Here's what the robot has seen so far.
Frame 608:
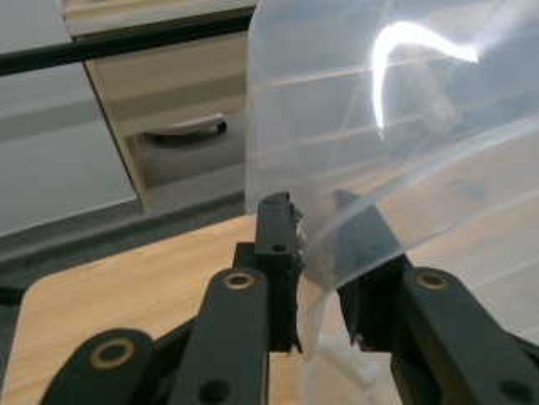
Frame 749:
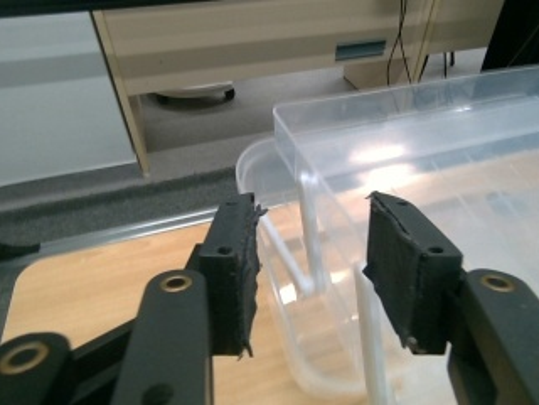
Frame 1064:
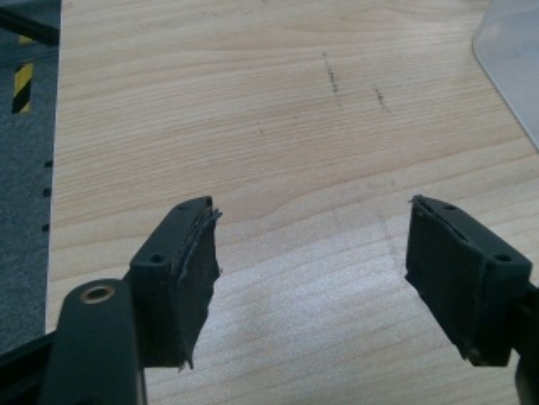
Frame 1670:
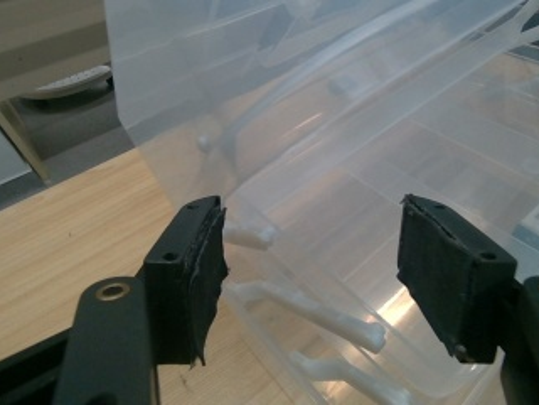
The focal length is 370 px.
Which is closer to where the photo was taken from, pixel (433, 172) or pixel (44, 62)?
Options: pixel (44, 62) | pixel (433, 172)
pixel (433, 172)
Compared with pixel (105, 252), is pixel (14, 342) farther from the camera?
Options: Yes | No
No
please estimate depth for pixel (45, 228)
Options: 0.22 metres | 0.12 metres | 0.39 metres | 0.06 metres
0.39 metres
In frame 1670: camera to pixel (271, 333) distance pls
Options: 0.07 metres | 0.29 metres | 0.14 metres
0.29 metres
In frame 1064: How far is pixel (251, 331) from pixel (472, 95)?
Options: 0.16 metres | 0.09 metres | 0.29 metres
0.16 metres
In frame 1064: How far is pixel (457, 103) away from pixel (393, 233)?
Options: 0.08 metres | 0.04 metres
0.08 metres
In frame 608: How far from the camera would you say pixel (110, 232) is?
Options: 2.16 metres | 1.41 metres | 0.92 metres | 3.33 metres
1.41 metres
